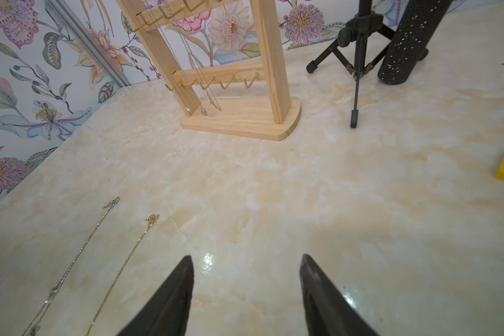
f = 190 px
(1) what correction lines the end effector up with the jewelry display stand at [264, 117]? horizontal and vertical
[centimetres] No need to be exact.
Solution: 3 right; 1 up
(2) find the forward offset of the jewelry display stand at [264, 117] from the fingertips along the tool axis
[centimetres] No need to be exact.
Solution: 25
